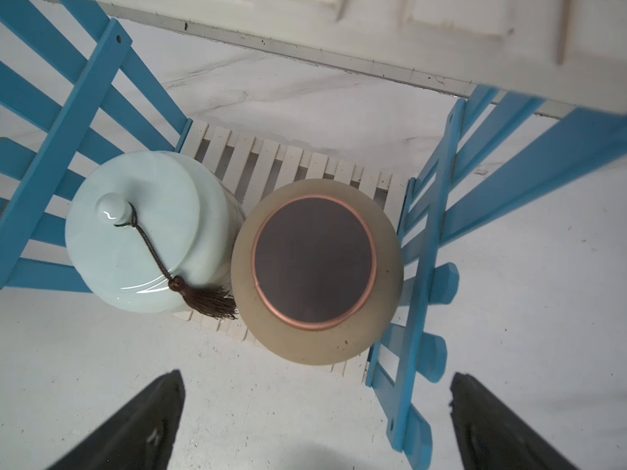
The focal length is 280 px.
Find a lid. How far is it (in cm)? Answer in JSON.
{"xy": [143, 179], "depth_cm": 20.3}
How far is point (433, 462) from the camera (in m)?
0.272
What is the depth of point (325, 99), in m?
0.367
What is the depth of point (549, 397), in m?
0.280
